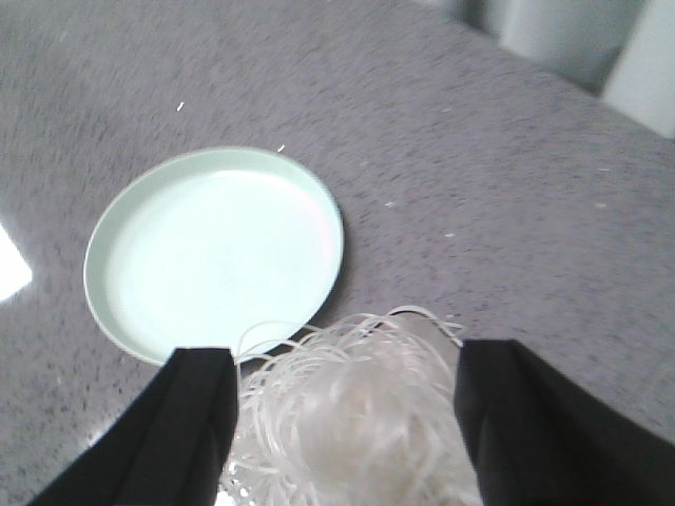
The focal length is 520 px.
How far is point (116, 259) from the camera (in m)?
0.39
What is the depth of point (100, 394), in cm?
33.9
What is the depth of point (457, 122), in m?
0.45
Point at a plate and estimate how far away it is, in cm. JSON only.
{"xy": [218, 245], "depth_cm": 39.3}
